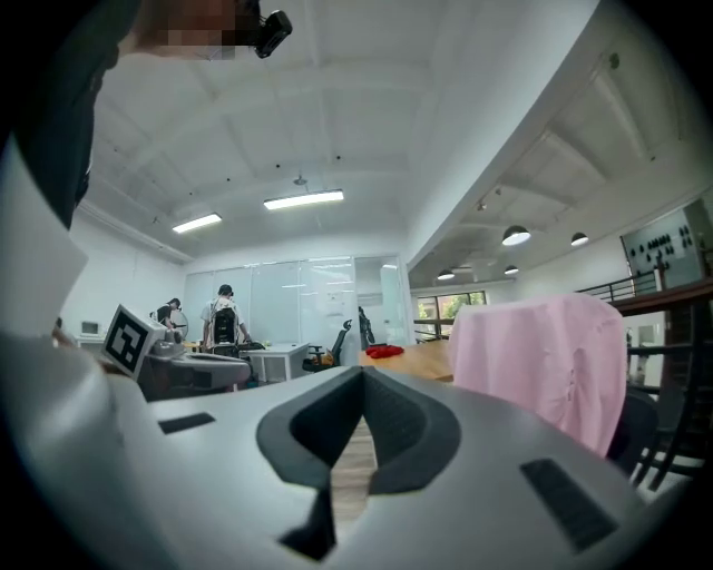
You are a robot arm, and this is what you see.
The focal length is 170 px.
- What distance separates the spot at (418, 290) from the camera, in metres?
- approximately 5.680 m
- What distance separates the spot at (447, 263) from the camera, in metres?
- approximately 5.919 m
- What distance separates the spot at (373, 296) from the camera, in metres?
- approximately 4.120 m
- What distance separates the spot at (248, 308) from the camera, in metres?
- approximately 3.164 m
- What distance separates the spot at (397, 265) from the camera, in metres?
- approximately 3.515 m
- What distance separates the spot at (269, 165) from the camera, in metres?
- approximately 2.479 m
